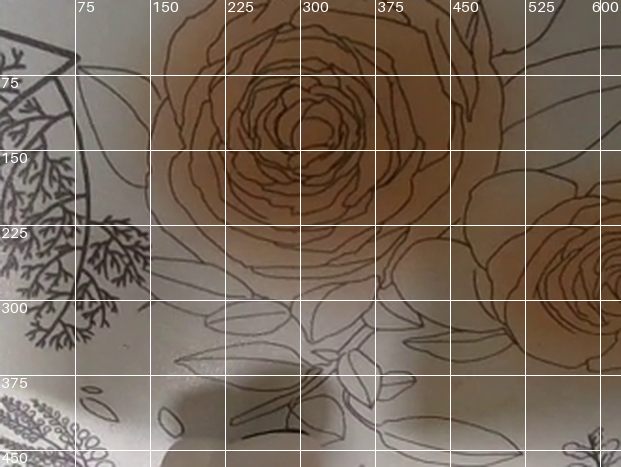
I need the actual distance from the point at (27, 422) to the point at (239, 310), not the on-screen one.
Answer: about 3.7cm
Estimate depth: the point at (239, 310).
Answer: about 9.6cm
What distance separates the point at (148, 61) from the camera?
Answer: about 8.2cm
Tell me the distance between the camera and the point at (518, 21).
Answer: about 8.3cm
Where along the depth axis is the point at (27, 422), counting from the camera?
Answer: about 10.2cm
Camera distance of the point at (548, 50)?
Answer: about 8.5cm
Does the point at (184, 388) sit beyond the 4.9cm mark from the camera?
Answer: yes
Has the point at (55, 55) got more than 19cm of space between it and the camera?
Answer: no
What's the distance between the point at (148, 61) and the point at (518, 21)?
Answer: about 4.1cm
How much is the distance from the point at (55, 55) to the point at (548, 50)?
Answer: about 5.5cm
